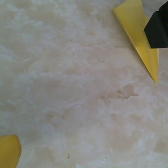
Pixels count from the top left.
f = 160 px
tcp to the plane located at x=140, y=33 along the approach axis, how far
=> around 28.6 centimetres
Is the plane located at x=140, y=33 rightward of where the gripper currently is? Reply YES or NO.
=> YES
